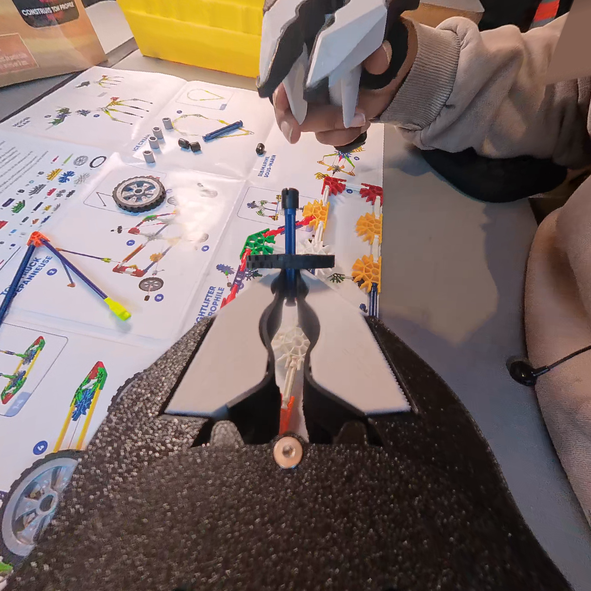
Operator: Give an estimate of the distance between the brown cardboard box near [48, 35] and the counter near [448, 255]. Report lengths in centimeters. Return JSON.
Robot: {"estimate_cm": 54.8}
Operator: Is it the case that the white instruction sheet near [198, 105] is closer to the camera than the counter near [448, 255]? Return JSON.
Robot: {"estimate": false}
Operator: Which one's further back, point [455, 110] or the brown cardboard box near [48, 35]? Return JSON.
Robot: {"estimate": "brown cardboard box near [48, 35]"}
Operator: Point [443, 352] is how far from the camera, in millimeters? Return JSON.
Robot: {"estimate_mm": 186}
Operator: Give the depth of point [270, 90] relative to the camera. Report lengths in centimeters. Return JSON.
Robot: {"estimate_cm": 12.7}
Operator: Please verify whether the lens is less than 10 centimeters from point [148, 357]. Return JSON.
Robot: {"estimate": false}
